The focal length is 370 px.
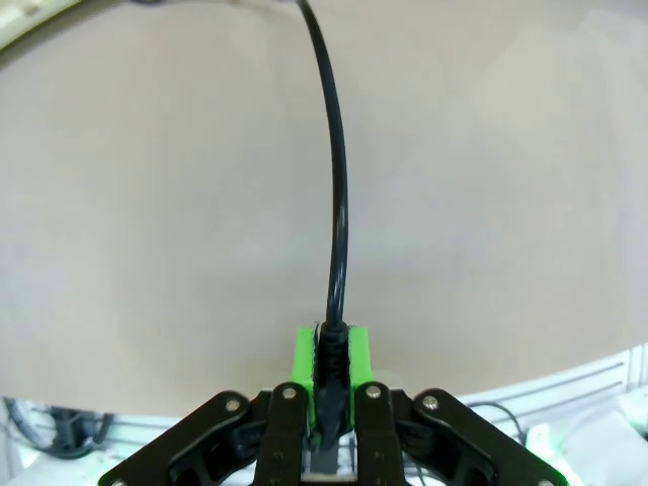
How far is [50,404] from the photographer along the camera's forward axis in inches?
10.87

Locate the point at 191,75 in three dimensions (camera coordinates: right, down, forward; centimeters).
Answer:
(-11.3, -15.1, 27.4)

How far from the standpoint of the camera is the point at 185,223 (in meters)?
0.271

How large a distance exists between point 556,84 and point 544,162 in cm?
8.1

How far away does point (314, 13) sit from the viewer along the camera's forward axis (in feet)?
0.878

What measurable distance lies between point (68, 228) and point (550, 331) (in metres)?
0.425

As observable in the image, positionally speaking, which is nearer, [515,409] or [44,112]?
[44,112]

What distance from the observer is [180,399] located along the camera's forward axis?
0.269 metres

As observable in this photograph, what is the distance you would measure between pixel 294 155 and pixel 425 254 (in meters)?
0.122

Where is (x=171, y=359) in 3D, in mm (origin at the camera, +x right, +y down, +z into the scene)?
(-122, 86, 270)

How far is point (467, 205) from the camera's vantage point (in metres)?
0.261

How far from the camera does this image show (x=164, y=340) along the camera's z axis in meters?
0.270

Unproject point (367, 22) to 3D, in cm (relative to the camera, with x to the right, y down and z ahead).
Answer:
(3.6, -19.5, 26.8)

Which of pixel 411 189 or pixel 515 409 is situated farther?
pixel 515 409

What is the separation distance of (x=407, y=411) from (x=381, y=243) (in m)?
0.173

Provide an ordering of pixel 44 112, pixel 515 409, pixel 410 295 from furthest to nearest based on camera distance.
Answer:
pixel 515 409
pixel 44 112
pixel 410 295

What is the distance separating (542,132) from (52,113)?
46.1cm

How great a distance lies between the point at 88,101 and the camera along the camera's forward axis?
0.279 meters

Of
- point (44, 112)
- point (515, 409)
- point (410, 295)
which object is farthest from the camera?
point (515, 409)

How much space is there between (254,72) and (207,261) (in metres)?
0.157

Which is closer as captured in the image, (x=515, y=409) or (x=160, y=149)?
(x=160, y=149)

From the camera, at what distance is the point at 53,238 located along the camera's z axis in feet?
0.912

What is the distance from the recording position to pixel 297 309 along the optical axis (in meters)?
0.266
